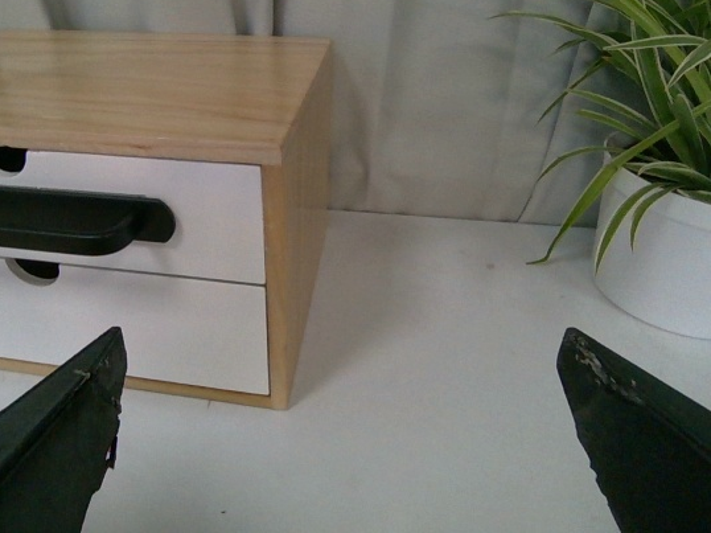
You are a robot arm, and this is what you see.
Query: how far is the plant at pixel (x=658, y=247) in front of gripper along the direction its pointing
Result: 11.1 inches
Query: which way to nudge the arm for the plant at pixel (x=658, y=247), left or right
Result: Right
